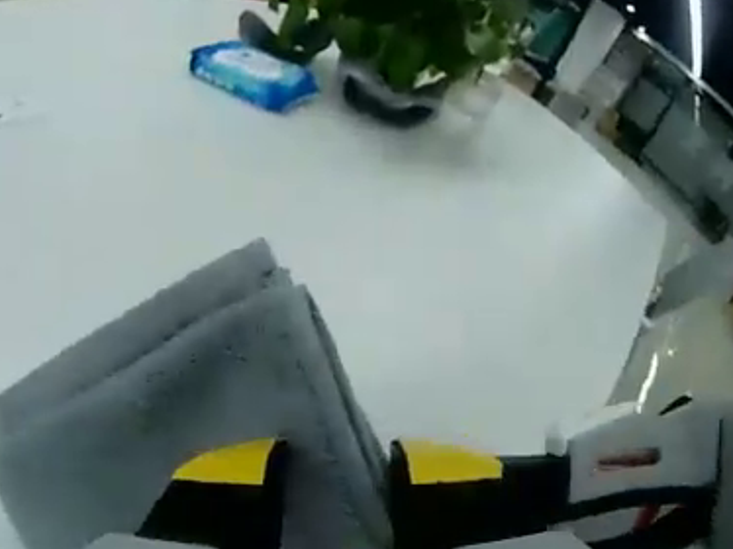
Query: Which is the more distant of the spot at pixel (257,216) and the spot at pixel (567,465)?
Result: The spot at pixel (257,216)
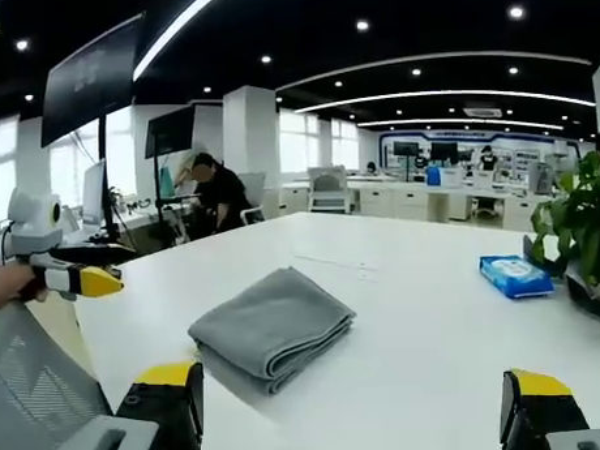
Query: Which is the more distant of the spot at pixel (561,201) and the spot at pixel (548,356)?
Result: The spot at pixel (561,201)
